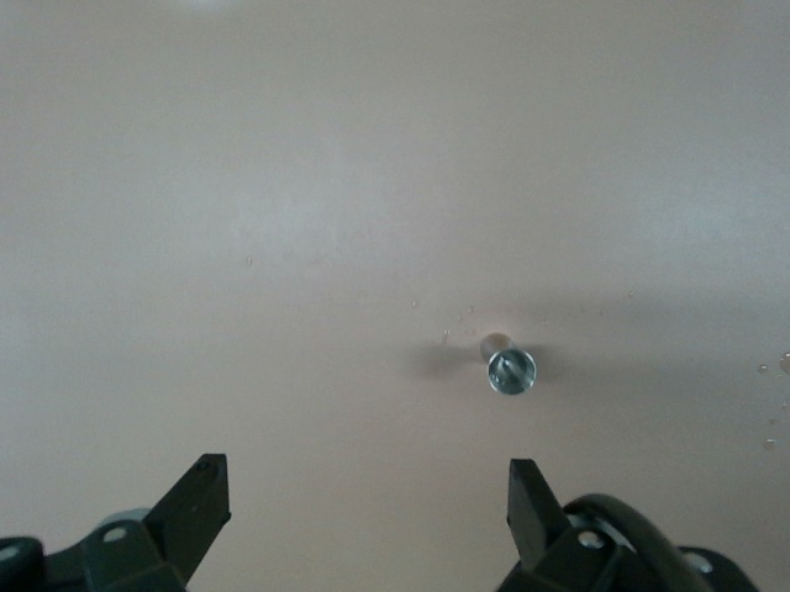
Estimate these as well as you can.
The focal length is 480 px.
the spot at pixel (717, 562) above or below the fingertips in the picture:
Below
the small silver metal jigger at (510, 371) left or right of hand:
Right
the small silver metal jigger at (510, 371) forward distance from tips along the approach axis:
312 mm
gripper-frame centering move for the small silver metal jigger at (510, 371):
Right by 121 mm and down by 36 mm
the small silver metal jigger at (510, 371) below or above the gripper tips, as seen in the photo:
Above
